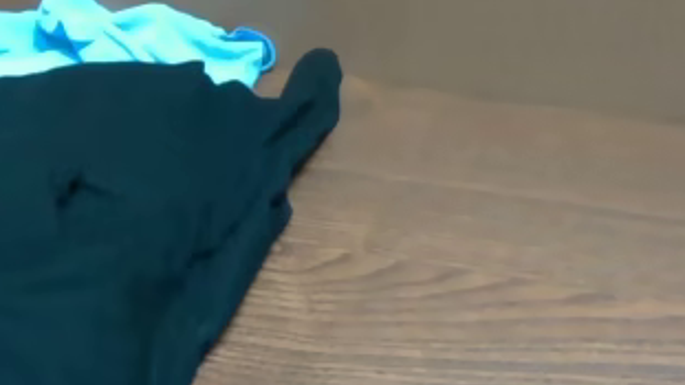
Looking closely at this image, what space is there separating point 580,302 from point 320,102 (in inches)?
9.57

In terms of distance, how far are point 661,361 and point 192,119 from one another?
0.31 meters

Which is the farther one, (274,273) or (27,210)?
(274,273)

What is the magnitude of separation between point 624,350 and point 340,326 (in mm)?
142

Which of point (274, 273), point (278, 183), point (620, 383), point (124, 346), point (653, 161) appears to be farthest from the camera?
point (653, 161)

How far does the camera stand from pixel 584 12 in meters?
0.56

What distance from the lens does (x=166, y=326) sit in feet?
1.07

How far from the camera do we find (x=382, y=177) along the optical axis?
18.90 inches

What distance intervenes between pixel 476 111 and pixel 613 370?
0.932ft

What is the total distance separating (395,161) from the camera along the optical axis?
0.50 metres

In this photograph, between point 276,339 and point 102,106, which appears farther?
point 102,106

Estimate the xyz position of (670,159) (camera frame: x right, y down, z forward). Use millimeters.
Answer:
(248, -25, 540)

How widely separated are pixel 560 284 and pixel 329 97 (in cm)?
23.3

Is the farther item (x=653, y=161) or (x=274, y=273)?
(x=653, y=161)

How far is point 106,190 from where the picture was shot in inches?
14.72

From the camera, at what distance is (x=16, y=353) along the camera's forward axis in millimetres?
278

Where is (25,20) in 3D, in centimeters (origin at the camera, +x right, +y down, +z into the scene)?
(-26.1, -14.2, 58.1)

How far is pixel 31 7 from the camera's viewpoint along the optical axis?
0.63m

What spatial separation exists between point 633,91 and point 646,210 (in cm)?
15.6

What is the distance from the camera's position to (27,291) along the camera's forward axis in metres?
0.30

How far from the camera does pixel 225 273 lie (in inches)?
14.14

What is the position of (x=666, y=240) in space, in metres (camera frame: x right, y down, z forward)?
(0.201, 0.030, 0.445)

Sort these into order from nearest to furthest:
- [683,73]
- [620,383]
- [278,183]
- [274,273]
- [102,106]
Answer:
1. [620,383]
2. [274,273]
3. [278,183]
4. [102,106]
5. [683,73]
